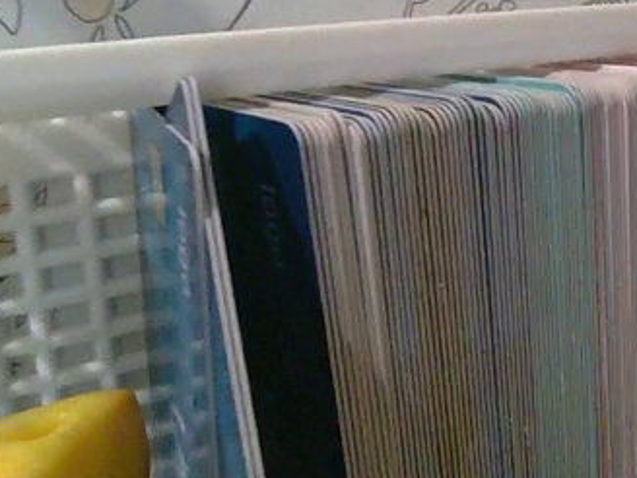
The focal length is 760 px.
Someone behind the camera has a finger on the blue card at column 257, row 350. Should I tell them to slide it left or right to reach the credit cards at column 577, row 311?
Answer:
right
Going straight to the blue card at column 257, row 350 from the credit cards at column 577, row 311, does the wrist move toward the image's left or right side?
Answer:
left
